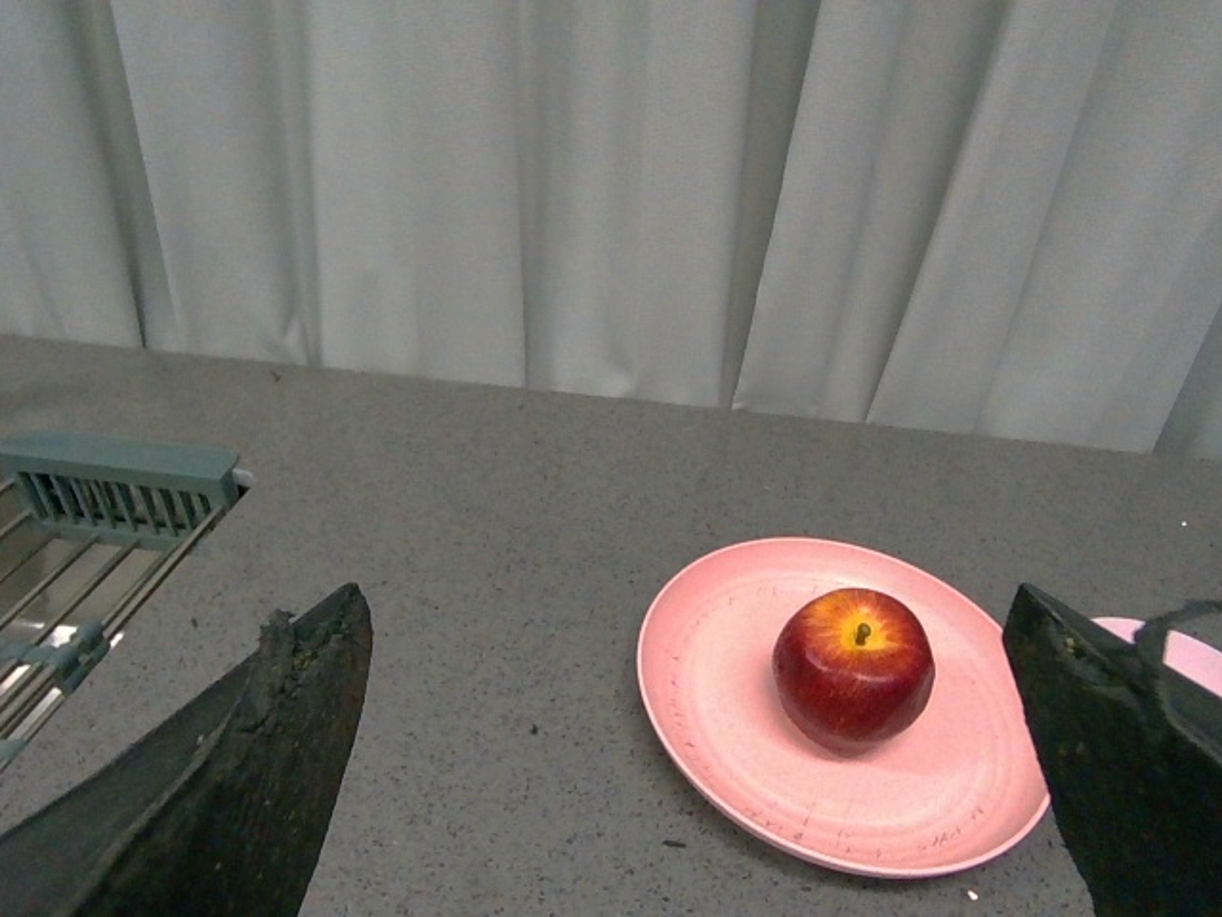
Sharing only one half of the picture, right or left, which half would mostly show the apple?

right

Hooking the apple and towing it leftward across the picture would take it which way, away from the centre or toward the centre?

toward the centre

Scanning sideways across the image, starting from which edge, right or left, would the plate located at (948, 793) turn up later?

left

